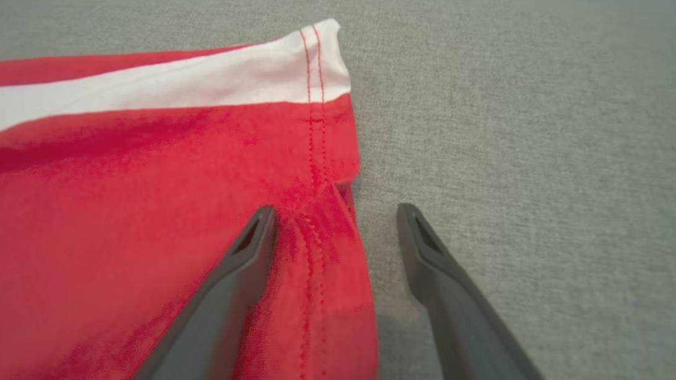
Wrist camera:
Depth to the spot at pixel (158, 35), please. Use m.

approximately 0.160 m

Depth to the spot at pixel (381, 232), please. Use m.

approximately 0.104 m

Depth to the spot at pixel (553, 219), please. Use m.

approximately 0.107 m

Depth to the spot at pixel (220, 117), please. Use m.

approximately 0.122 m

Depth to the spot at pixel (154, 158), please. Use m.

approximately 0.115 m

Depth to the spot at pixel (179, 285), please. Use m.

approximately 0.092 m

